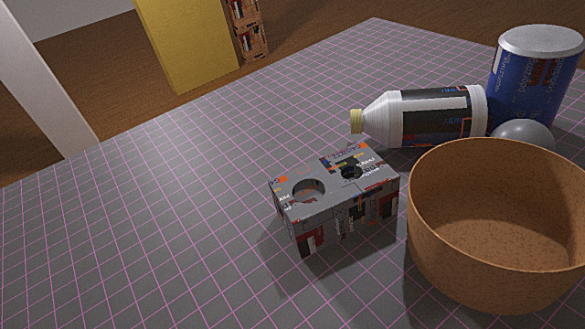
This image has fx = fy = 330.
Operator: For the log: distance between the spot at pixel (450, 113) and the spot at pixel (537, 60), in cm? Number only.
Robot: 8.7
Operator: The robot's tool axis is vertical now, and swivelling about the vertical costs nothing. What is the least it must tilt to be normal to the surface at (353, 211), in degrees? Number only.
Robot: 90
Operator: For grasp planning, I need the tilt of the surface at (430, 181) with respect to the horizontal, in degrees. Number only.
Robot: 86
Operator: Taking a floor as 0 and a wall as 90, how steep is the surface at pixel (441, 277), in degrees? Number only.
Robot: 86
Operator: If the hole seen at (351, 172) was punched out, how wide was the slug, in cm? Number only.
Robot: 2.1
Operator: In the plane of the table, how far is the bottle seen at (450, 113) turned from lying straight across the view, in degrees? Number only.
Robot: 8
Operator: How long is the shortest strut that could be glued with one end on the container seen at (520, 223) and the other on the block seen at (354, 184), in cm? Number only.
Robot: 1.1
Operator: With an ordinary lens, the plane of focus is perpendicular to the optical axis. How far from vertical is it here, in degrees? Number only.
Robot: 41
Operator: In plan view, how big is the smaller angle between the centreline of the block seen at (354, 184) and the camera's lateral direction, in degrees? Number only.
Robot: 23
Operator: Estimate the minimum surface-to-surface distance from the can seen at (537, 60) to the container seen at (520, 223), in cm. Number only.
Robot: 8.3
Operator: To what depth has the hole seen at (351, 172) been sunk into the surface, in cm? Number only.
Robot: 1.1
